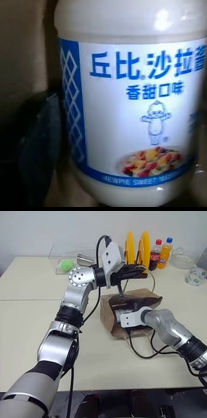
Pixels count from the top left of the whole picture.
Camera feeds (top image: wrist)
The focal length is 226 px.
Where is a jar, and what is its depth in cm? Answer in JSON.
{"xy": [132, 83], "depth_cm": 6.6}
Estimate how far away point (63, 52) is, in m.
0.07
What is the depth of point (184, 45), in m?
0.07
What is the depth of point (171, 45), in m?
0.06
